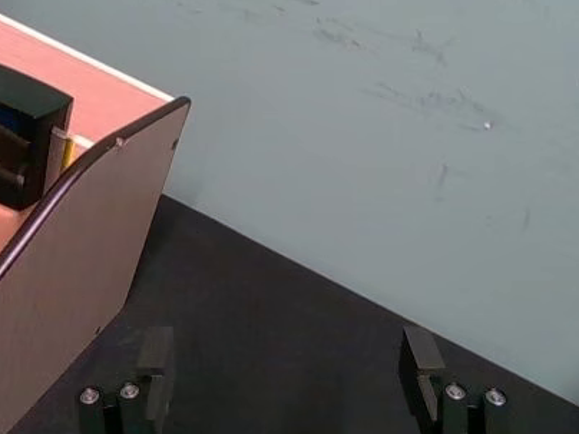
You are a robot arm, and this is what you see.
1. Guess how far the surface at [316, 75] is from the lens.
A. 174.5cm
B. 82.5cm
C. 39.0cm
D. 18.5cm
C
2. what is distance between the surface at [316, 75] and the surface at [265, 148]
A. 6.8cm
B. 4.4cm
A
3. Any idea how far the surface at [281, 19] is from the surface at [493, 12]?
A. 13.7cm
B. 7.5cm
A
